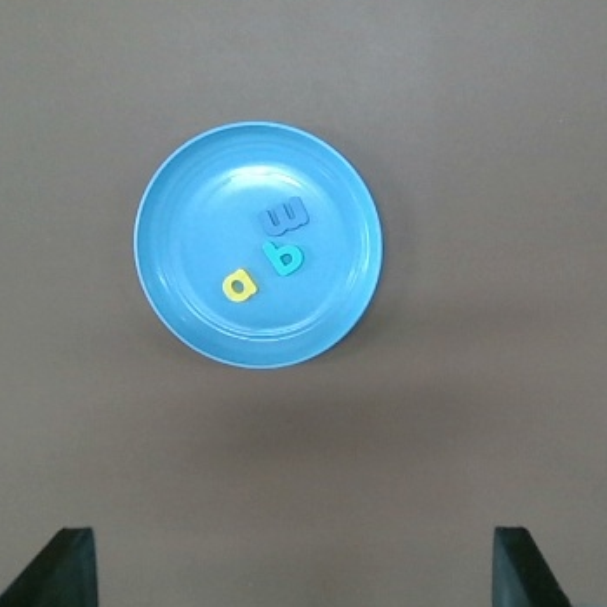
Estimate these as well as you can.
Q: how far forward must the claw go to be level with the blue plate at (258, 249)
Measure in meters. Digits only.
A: 0.396
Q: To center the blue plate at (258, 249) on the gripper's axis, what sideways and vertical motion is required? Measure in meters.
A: 0.057 left and 0.059 up
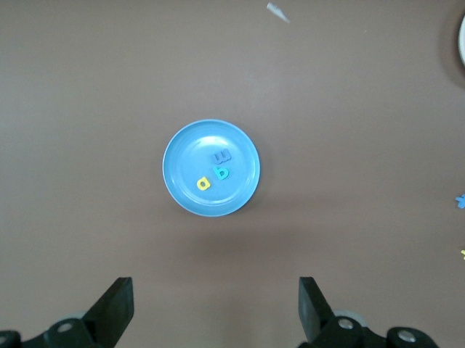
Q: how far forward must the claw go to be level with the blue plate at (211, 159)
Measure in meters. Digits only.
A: 0.426
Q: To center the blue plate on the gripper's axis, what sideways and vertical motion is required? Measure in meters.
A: 0.039 left and 0.062 up
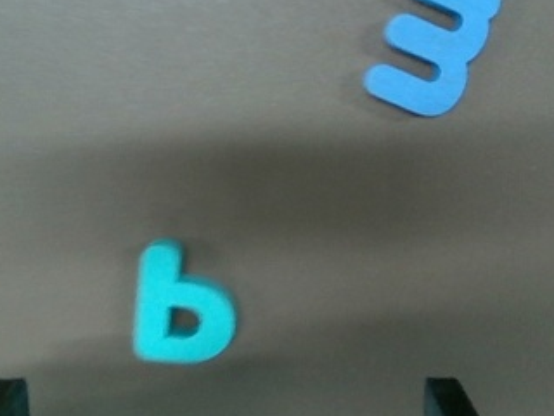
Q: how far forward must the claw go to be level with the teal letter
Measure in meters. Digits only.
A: 0.012
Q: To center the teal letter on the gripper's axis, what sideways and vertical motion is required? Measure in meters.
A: 0.017 left and 0.022 up
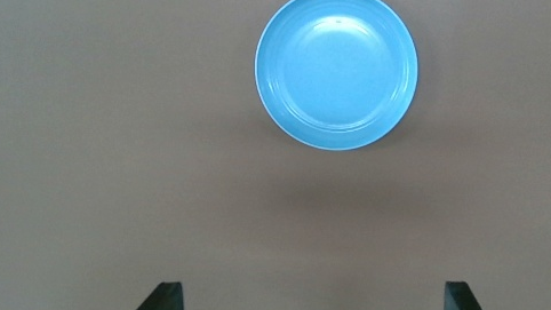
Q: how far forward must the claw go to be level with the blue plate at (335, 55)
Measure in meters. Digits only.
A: 0.397
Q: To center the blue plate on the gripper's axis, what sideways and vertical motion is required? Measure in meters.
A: 0.000 right and 0.113 up
